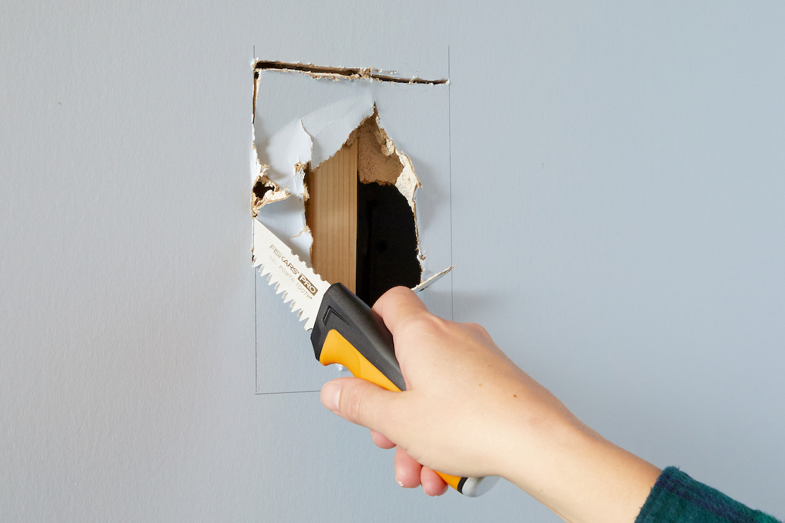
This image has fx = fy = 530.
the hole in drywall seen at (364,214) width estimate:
6.9cm.
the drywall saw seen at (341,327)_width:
3.6cm.
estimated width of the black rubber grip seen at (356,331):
3.8cm.
